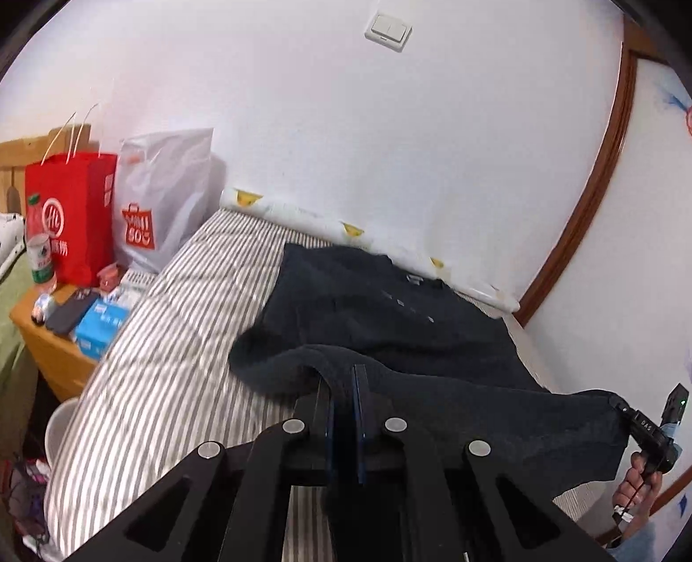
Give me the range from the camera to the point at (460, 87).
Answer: 18.3 in
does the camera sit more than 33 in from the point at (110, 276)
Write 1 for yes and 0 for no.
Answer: 0
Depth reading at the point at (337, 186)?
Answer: 22.8 in
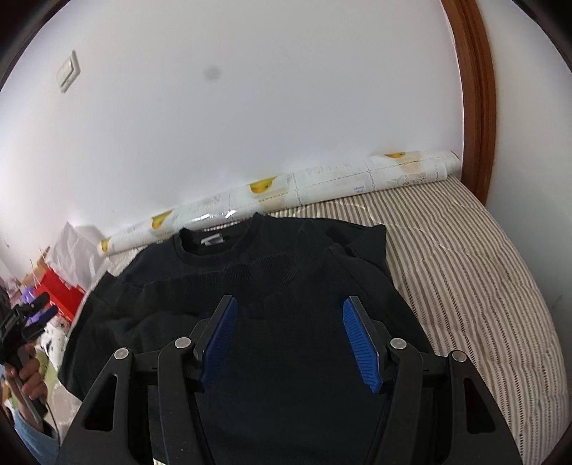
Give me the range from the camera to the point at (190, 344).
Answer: 2.9 in
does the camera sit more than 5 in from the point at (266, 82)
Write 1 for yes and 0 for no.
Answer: 1
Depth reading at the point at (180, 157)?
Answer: 14.4 in
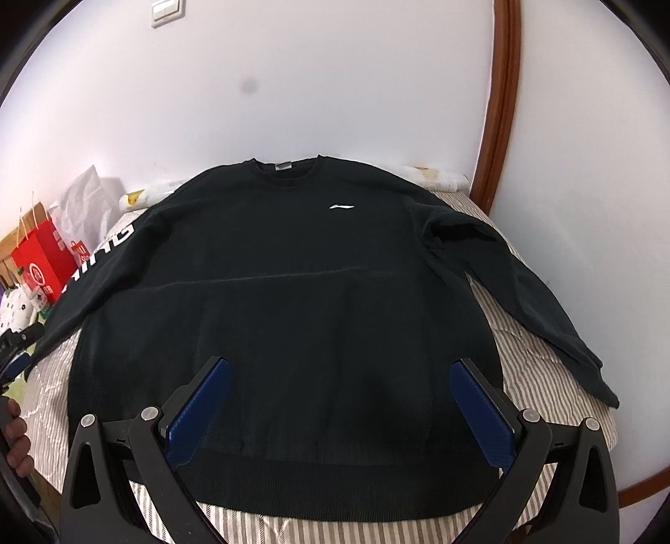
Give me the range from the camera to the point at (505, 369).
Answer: 9.1 in
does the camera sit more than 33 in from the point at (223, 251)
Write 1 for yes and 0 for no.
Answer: 0
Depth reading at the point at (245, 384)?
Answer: 8.7 in
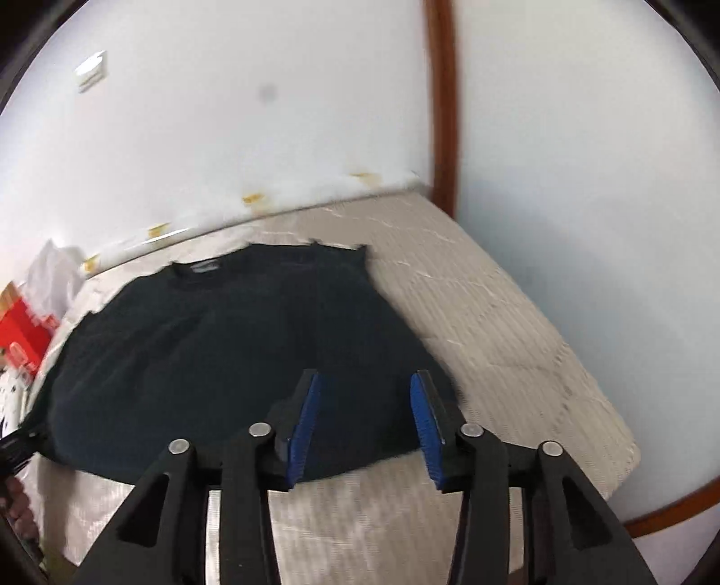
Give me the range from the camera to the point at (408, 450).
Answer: 7.9 in
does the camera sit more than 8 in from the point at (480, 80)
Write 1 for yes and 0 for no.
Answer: 1
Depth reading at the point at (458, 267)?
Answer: 15.0 in
